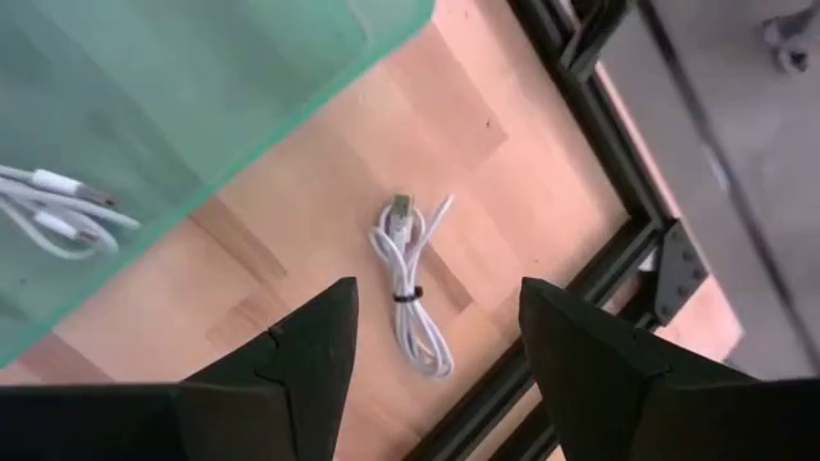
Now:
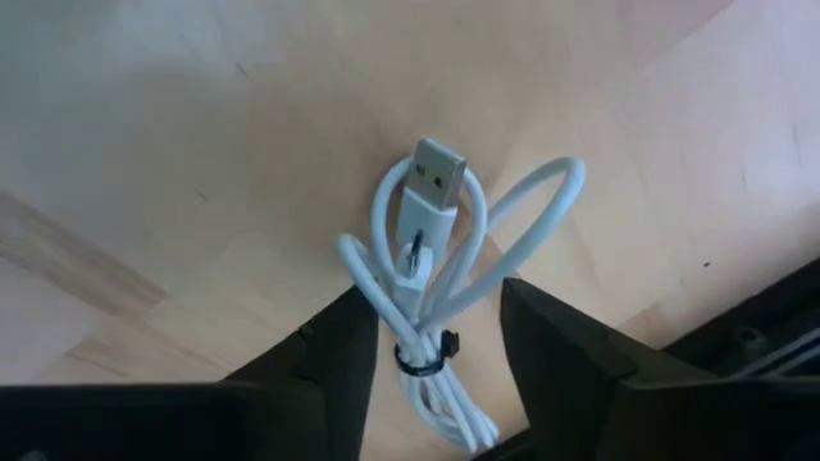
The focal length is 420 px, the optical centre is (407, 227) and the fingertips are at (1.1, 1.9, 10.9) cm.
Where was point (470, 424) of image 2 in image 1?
[442, 353]
